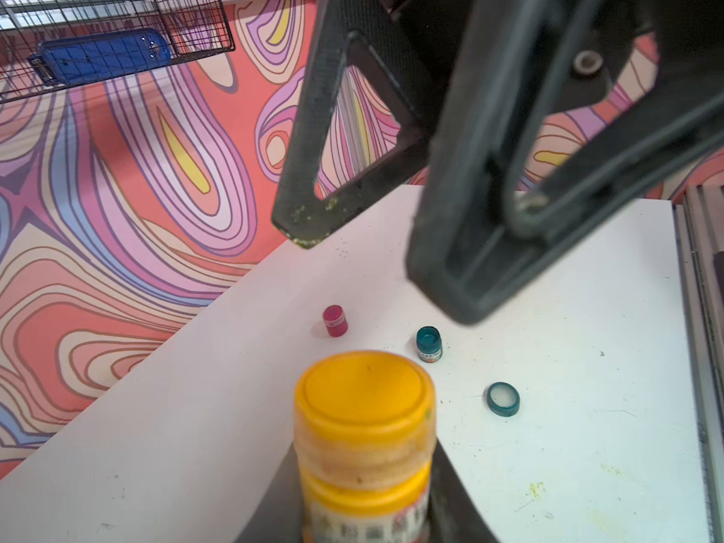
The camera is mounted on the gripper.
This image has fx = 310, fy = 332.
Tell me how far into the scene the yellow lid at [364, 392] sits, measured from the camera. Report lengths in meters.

Close to 0.069 m.

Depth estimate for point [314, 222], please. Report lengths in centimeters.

Depth: 9.7 cm.

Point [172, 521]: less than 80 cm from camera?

Yes.

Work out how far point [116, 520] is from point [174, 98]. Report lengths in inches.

It's about 22.5 in.

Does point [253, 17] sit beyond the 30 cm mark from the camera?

Yes.

